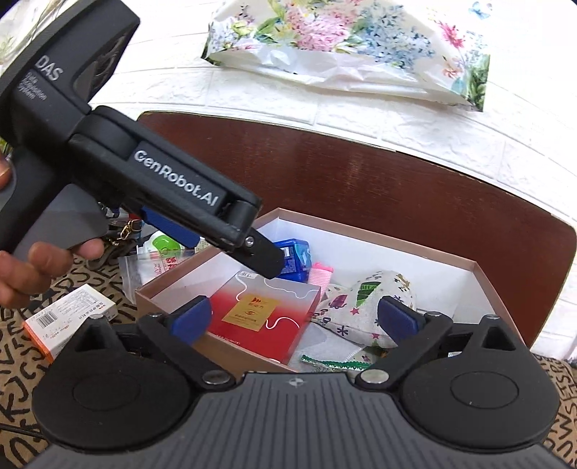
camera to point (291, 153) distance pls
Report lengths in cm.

37.4

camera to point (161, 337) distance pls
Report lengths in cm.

7.1

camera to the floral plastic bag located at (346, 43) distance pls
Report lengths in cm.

29.7

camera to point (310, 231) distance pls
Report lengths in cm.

37.7

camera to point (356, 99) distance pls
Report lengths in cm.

35.5

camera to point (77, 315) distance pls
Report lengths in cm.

21.2

